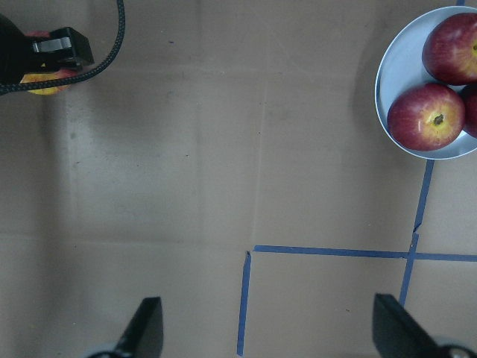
Q: fingertips to the left of the dark apple at (426, 117)?
A. No B. Yes
A: B.
Q: For the gripper to distance itself from the plate at (401, 71), does it need to move left or right?
A. right B. left
A: B.
Q: Approaching the dark apple at (426, 117): gripper down or up in the image?
A. up B. down
A: A.
Q: Should the gripper move up or down in the image if it needs to get closer to the plate at (401, 71)?
A. down B. up
A: B.
